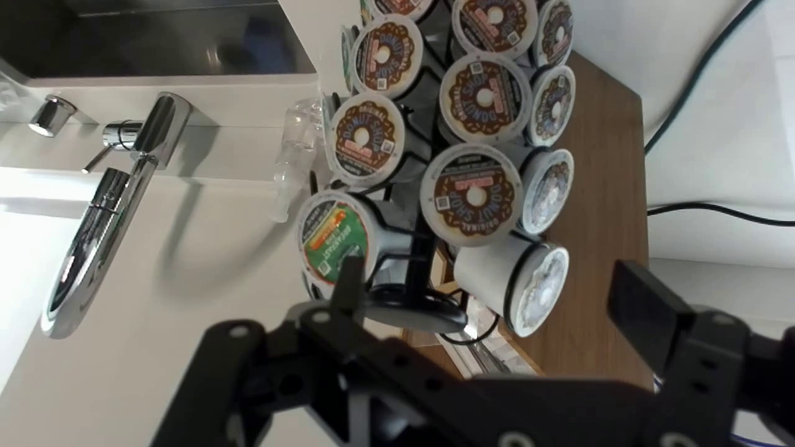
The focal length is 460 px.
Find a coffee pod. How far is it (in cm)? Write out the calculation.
Location: (512, 272)
Opposite edges: (486, 304), (538, 242)
Size in the image = √((538 − 486)² + (304 − 242)²) = 81 px
True size ≈ 4.2 cm
Distance = focal length × true size / size in the image = 460 × 4.2 / 81 = 23.9 cm
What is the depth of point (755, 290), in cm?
92.0
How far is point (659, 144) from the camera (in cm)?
62.3
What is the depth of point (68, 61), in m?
0.831
